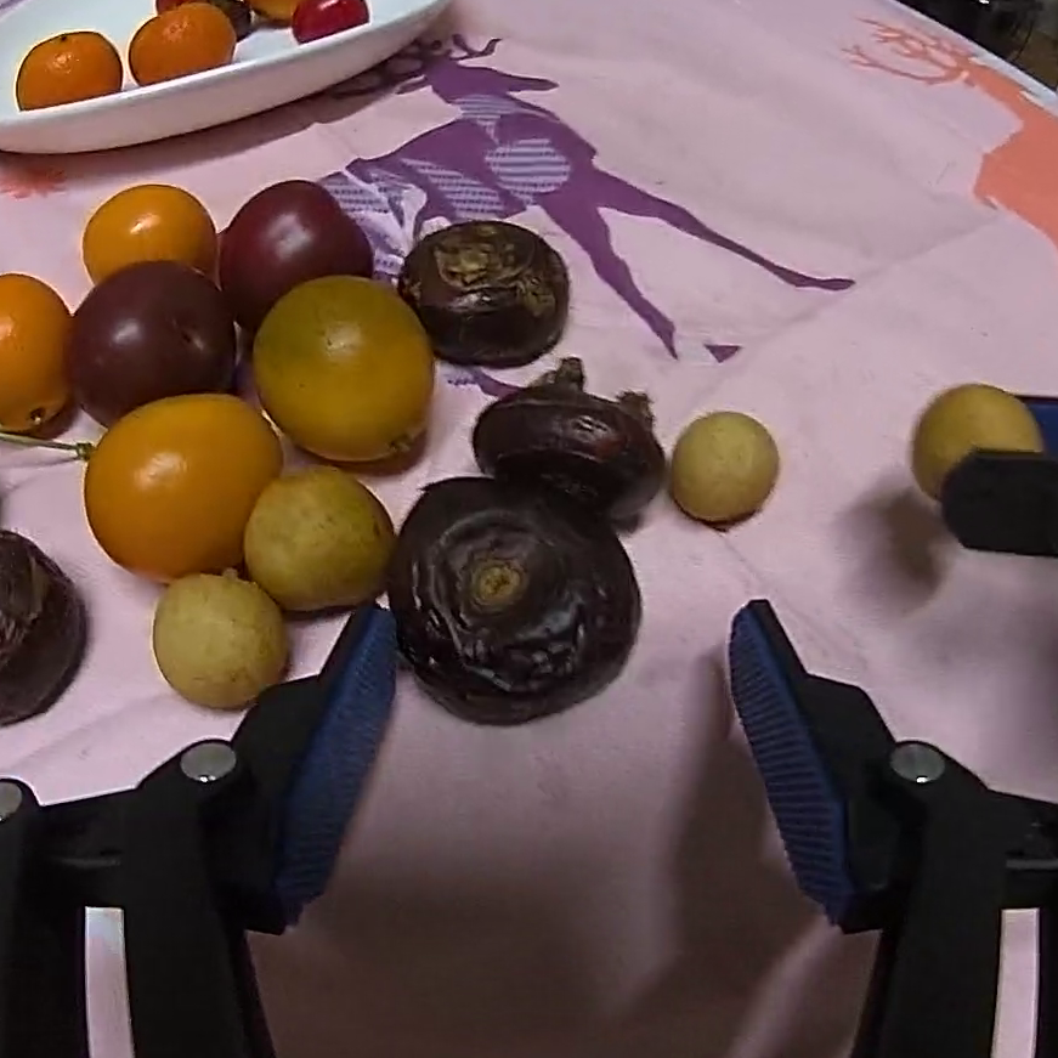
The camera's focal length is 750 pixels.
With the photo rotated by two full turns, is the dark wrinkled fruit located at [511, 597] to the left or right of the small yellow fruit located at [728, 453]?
Left.
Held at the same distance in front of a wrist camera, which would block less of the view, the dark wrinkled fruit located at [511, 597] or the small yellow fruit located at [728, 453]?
The small yellow fruit.
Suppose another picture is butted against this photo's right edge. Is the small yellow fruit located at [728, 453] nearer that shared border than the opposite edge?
Yes.
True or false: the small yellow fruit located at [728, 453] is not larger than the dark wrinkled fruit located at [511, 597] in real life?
True.
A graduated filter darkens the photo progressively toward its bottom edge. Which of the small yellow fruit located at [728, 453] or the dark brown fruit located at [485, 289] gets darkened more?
The small yellow fruit.
